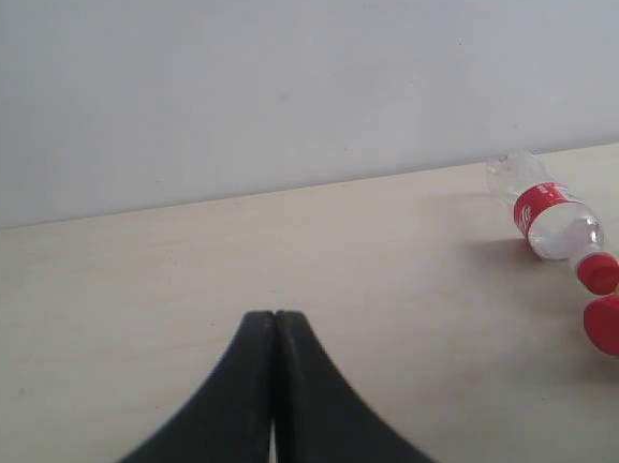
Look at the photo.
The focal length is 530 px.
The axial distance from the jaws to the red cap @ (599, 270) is 0.257 m.
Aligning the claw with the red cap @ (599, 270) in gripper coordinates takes 0.241 m right and 0.111 m down.
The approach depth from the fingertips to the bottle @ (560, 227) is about 0.341 m.
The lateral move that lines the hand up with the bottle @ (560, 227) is 0.255 m right.
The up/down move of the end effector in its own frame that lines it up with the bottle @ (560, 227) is 0.111 m down.
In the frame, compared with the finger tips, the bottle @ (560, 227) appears higher.
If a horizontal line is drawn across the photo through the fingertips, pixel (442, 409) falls below it.
